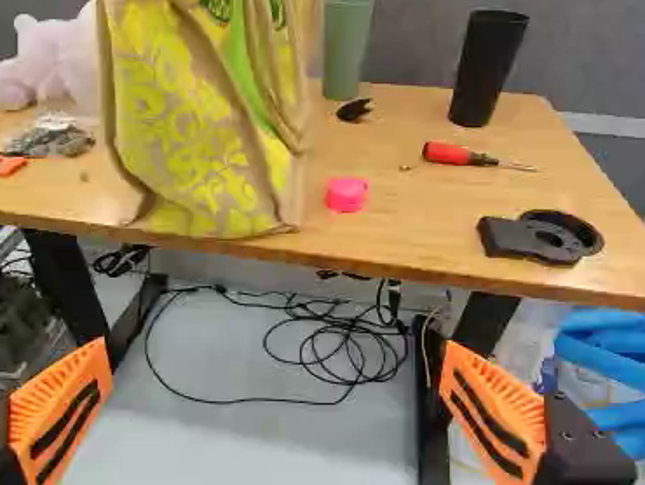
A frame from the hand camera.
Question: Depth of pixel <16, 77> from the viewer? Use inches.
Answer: Around 26.9 inches.

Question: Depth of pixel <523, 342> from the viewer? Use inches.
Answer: Around 35.4 inches.

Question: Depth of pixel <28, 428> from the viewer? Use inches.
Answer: Around 3.5 inches.

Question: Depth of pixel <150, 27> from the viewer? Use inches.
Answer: Around 12.5 inches.

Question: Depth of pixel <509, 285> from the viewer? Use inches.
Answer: Around 18.8 inches.

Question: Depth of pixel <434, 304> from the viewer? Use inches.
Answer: Around 47.8 inches.

